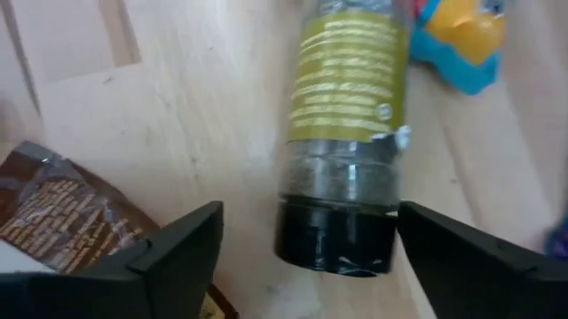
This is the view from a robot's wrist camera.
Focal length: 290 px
> To spot the brown foil packet at column 72, row 221 near the end of an edge-to-edge sweep of the photo, should the sweep begin at the right or left edge? Return JSON.
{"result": "right"}
> Split the photo with one vertical cut so the brown foil packet at column 72, row 221 and the lid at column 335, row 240 land in different parts: is the lid in the left or right part? Return JSON.
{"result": "right"}
